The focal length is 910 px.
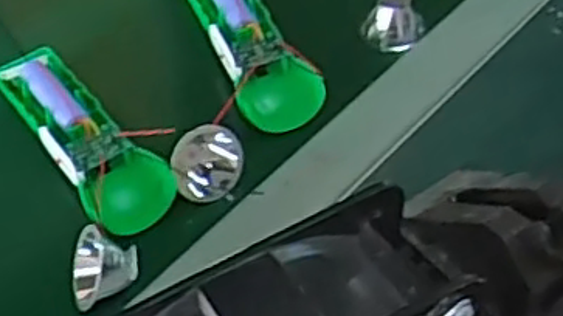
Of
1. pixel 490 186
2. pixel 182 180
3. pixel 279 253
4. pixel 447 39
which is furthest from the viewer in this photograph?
pixel 447 39

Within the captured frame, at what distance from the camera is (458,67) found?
0.534m

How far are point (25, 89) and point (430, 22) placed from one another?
0.250 metres

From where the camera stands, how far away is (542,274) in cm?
40.7

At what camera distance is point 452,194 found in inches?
17.94

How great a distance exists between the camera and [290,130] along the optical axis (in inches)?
20.60

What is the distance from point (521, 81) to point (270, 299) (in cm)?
28.0

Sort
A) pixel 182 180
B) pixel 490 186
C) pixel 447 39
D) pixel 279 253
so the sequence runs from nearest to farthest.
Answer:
pixel 279 253
pixel 490 186
pixel 182 180
pixel 447 39

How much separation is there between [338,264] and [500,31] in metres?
0.263

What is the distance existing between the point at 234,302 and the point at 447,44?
0.295m

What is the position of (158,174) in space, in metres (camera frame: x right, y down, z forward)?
(-0.068, 0.009, 0.499)

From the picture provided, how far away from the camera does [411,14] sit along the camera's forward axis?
563mm

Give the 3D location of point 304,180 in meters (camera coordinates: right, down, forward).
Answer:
(0.012, 0.012, 0.491)

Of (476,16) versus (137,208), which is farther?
(476,16)

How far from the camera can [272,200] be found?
485mm

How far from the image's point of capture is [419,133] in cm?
51.0

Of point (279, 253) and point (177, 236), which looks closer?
point (279, 253)

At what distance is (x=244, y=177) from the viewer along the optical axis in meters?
0.520

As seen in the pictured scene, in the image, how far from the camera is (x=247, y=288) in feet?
1.002

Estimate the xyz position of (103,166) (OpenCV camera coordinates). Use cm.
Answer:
(-9.8, 0.5, 49.5)

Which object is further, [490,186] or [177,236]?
[177,236]

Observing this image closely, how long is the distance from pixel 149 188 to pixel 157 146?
24mm
